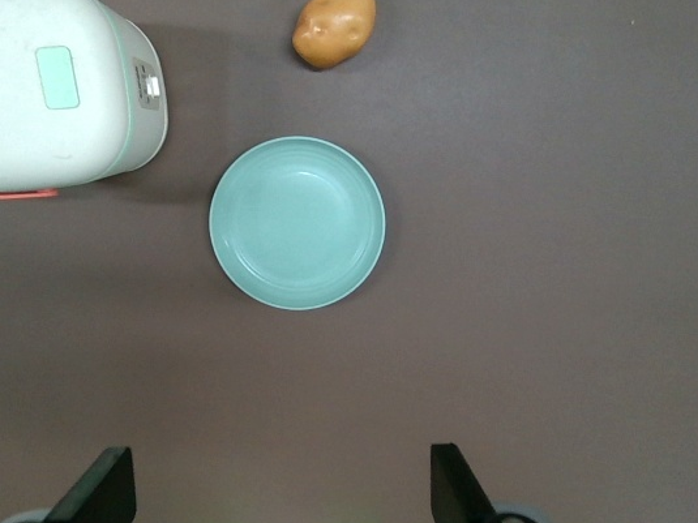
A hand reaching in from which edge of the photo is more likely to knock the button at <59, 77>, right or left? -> Left
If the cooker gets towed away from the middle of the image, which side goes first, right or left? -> Left
